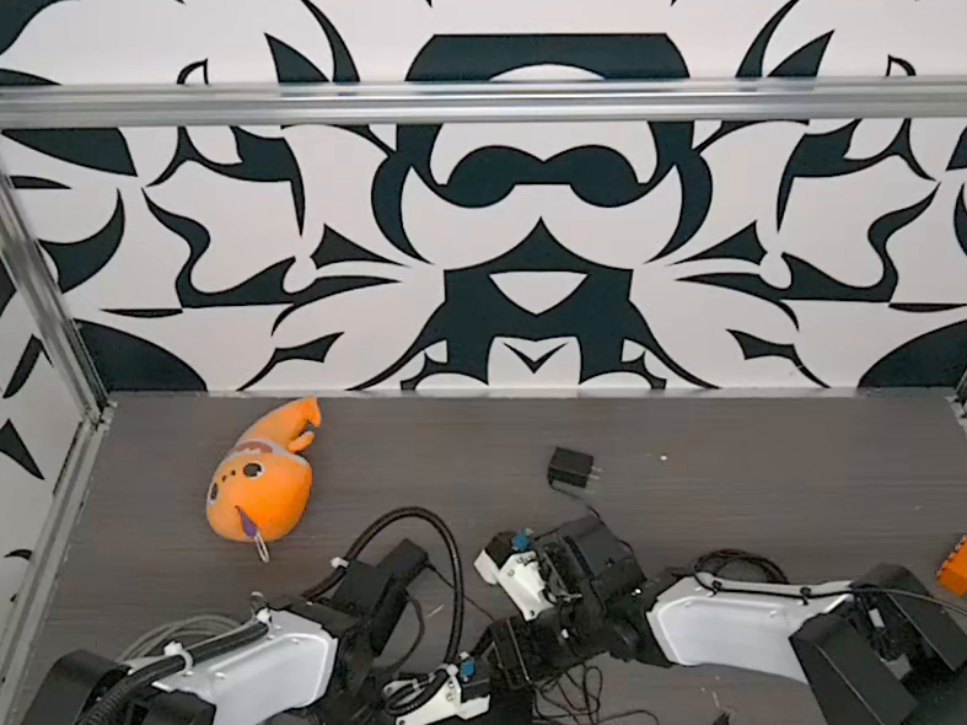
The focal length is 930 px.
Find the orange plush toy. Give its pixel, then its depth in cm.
(262, 490), 103.3 cm
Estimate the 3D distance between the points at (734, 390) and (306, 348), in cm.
58.6
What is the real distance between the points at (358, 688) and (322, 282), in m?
0.590
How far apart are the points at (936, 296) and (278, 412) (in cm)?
83.5
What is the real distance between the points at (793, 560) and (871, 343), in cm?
36.2
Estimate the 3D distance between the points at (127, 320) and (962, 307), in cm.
107.3
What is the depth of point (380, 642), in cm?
79.7
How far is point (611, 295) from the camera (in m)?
1.175
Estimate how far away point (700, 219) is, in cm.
110.2
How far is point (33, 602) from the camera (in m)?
1.100
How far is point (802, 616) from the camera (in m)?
0.600
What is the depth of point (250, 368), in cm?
126.2
